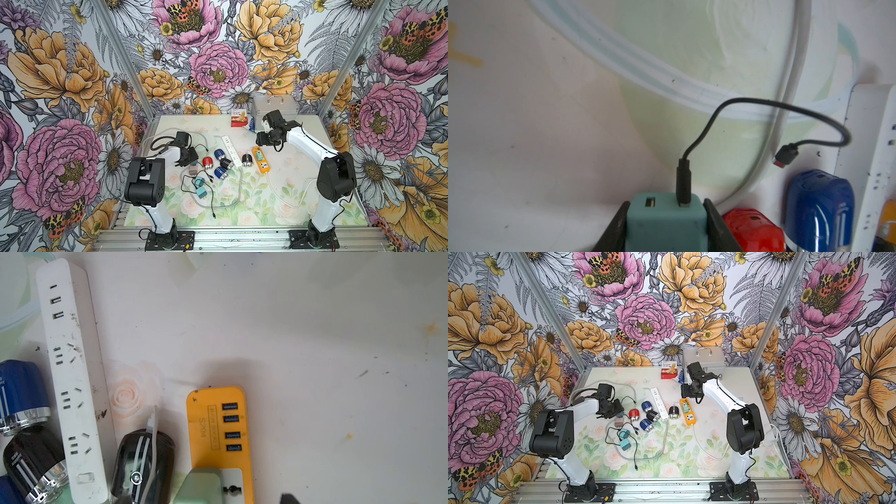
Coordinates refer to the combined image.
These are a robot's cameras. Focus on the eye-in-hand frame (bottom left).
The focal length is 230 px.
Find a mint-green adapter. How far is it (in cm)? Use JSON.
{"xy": [199, 499], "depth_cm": 14.7}
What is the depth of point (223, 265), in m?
0.22
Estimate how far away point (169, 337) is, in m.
0.23
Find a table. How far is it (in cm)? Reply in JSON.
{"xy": [345, 336], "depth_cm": 20.1}
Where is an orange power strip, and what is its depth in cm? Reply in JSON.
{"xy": [213, 429], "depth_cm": 19.4}
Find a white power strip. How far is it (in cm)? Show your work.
Pixel: (71, 379)
Edges: (58, 258), (99, 503)
Apparent span = √((99 − 58)² + (503 − 258)²) = 248 px
Actual span ≈ 23.0 cm
Distance = focal length × actual span / apparent span = 230 × 23.0 / 248 = 21.3 cm
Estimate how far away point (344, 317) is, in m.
0.20
